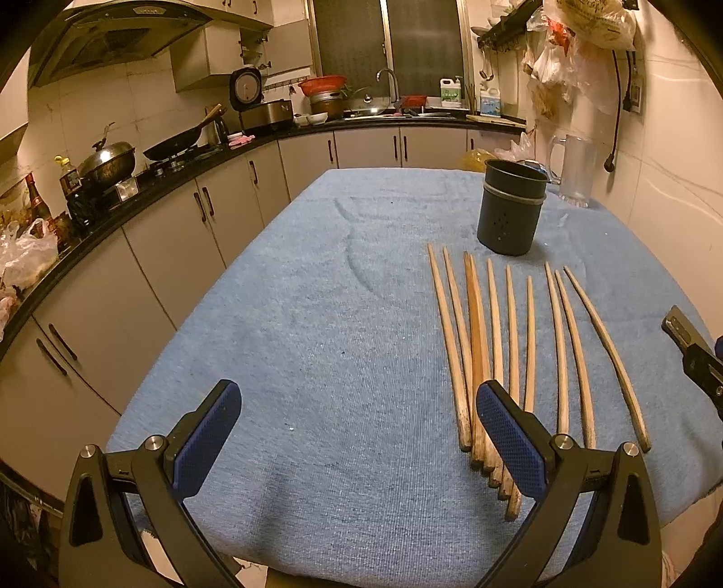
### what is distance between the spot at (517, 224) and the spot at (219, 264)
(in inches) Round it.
Around 45 in, point to point.

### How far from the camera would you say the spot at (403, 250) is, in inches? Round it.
12 in.

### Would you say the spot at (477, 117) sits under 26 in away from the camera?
Nope.

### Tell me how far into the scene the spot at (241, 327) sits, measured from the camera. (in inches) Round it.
Somewhere near 9 in.

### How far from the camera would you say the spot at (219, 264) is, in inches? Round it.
I'd say 43 in.

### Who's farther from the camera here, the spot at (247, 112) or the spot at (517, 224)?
I'd go with the spot at (247, 112).

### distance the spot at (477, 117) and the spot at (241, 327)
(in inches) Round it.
66 in or so.

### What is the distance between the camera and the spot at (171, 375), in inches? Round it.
That's 8 in.

